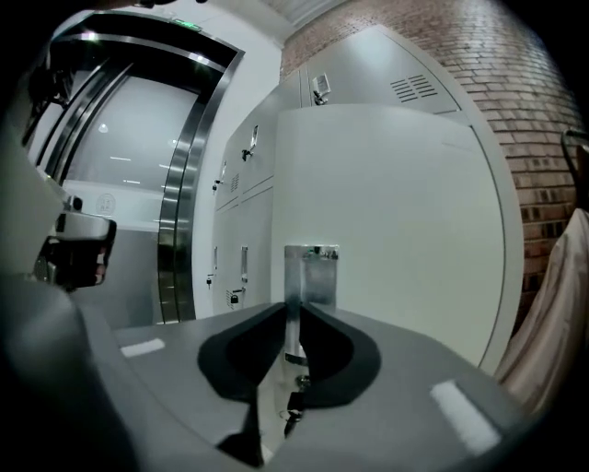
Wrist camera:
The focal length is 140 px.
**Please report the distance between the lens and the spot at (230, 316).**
approx. 7.3 cm

